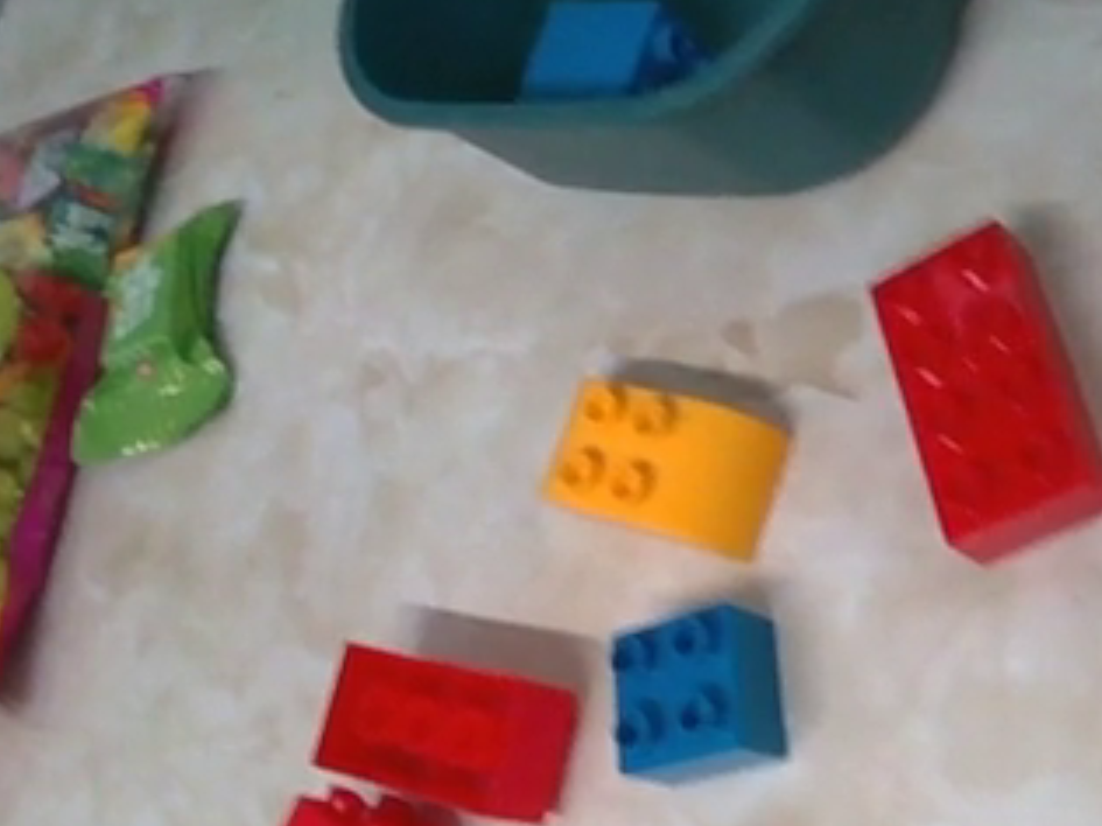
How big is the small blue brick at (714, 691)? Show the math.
Physical span ≈ 3.6 cm
Endpoints: (615, 703), (779, 684)
Apparent span = √((779 - 615)² + (703 - 684)²) = 165 px
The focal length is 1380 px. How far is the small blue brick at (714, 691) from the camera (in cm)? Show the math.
Distance from the camera = focal length · physical span / apparent span = 1380 · 3.6 / 165 = 30.1 cm
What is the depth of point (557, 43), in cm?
35.9
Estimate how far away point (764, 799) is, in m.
0.29
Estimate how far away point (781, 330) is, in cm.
33.2
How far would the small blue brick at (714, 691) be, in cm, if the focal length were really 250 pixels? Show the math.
Distance from the camera = focal length · physical span / apparent span = 250 · 3.6 / 165 = 5.5 cm
